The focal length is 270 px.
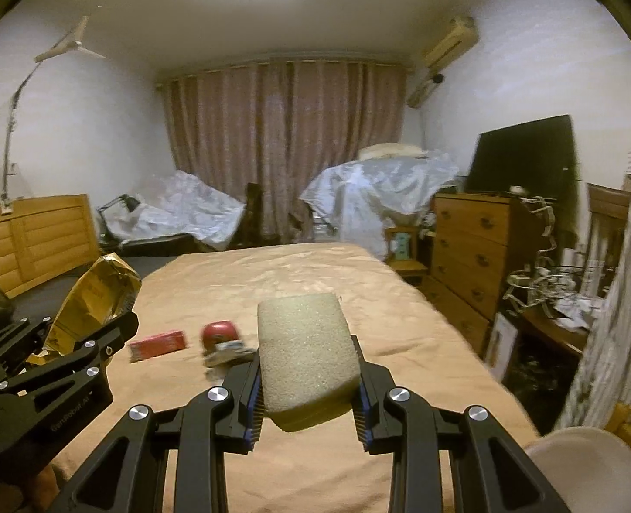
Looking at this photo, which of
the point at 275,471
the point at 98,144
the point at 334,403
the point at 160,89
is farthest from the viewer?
the point at 160,89

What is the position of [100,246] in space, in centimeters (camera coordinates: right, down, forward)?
(-163.6, -10.7, 155.5)

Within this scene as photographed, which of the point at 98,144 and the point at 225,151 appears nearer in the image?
the point at 98,144

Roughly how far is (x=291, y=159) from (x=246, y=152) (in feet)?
1.51

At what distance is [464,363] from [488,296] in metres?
0.89

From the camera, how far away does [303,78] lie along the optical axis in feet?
7.54

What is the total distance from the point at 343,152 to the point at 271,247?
153.7 cm

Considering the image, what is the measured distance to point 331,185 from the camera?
2244 mm

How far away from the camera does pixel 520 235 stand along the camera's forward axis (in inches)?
35.38

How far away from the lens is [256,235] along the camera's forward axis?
2.49 m

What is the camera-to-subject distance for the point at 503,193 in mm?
998

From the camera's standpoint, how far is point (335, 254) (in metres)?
1.25

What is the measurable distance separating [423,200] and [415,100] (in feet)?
4.54

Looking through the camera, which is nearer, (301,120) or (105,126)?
(105,126)

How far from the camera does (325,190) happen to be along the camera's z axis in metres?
2.27

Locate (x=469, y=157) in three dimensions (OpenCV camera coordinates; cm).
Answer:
(117.2, -77.0, 169.5)

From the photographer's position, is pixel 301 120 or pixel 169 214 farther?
pixel 301 120

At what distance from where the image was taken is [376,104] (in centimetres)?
243.6

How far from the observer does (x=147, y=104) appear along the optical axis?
2.11 meters

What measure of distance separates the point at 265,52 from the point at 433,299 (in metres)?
2.83

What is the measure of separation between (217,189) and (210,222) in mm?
547

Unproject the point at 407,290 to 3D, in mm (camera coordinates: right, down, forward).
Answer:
(266, 96, 732)

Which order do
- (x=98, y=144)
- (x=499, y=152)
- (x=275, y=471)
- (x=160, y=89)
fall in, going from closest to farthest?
(x=275, y=471), (x=499, y=152), (x=98, y=144), (x=160, y=89)
